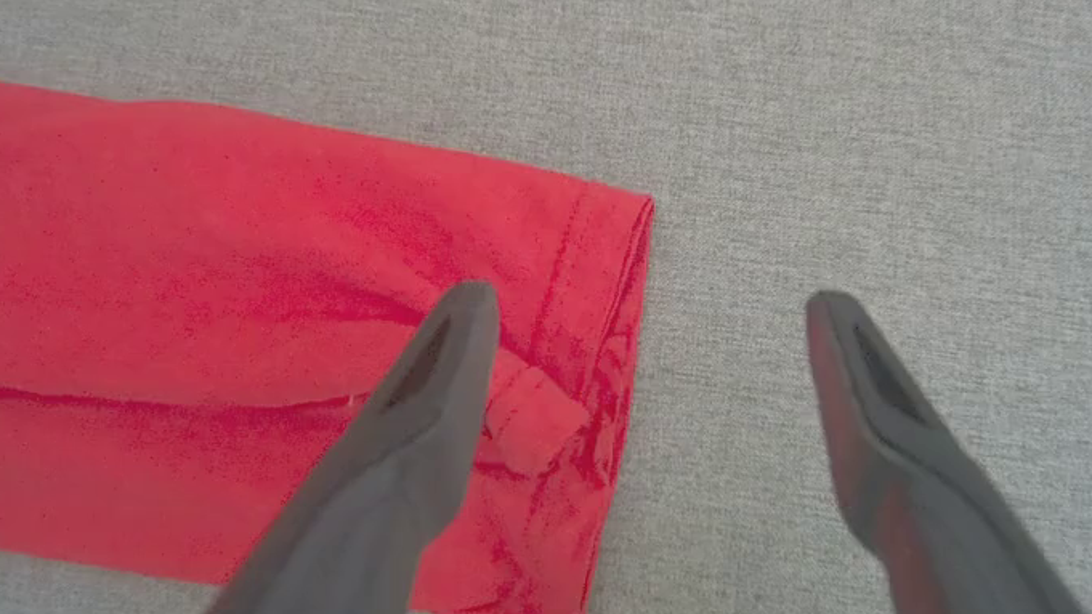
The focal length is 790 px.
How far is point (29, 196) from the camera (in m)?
0.213
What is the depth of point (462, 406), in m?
0.092
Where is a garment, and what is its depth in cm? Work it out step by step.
Location: (12, 315)
Opposite edges: (40, 555), (137, 102)
Span in the image = √((137 - 40)² + (555 - 102)²) = 463 px
True span ≈ 12.5 cm
Distance = focal length · true span / span in the image = 790 · 12.5 / 463 = 21.3 cm
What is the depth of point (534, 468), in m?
0.185
